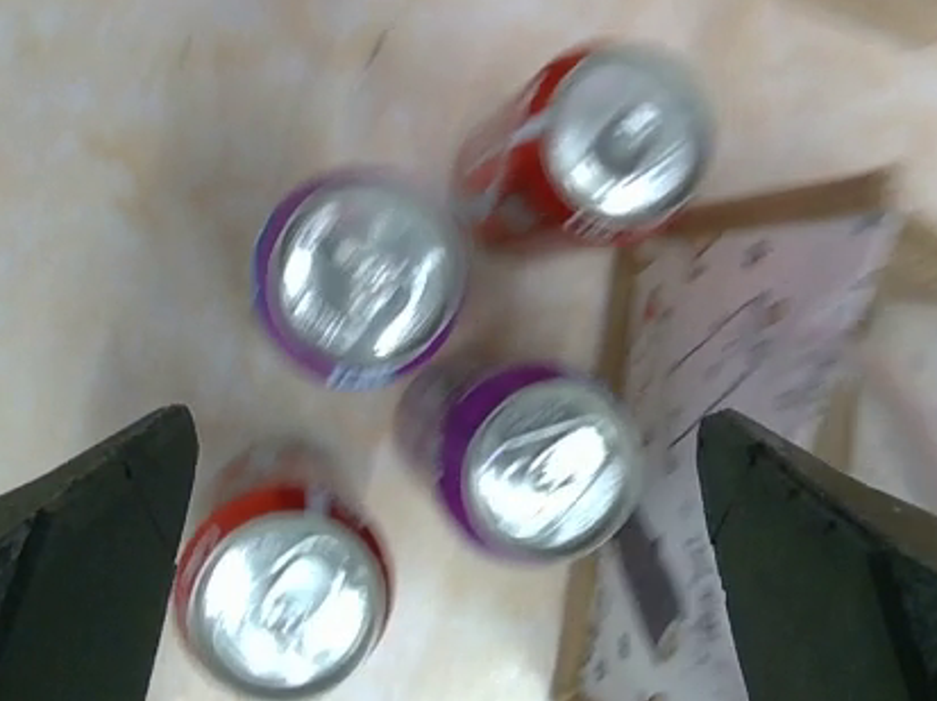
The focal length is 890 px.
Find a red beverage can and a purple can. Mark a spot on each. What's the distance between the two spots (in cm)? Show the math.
Red beverage can: pixel (595, 155), depth ≈ 26.9 cm
Purple can: pixel (357, 252), depth ≈ 25.6 cm
Difference in the image plane ≈ 7.7 cm
Depth difference = 26.9 - 25.6 = 1.3 cm
Straight-line distance = √(difference in the image plane² + depth difference²) = √(7.7² + 1.3²) = 7.8 cm
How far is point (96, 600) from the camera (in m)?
0.109
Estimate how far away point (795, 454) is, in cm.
12.0
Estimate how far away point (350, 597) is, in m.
0.255
